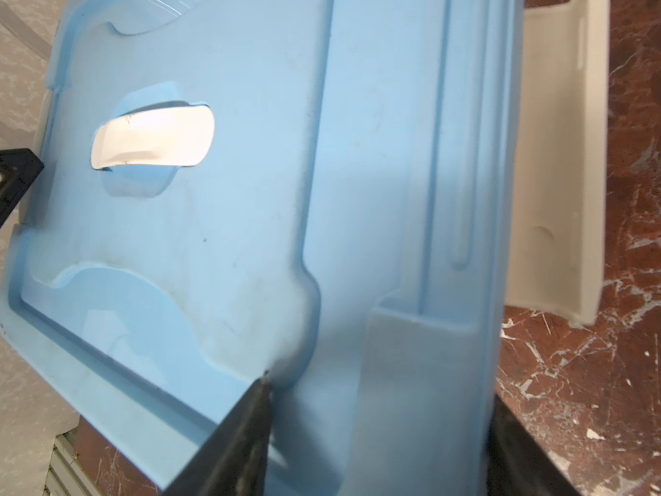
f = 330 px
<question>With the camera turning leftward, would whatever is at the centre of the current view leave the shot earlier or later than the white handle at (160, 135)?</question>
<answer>earlier</answer>
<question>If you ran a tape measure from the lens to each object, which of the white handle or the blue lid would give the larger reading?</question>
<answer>the white handle</answer>
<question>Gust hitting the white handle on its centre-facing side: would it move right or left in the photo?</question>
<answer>left</answer>
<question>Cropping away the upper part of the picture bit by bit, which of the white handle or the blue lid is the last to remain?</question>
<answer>the blue lid</answer>
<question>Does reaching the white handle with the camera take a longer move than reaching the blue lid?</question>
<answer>yes</answer>
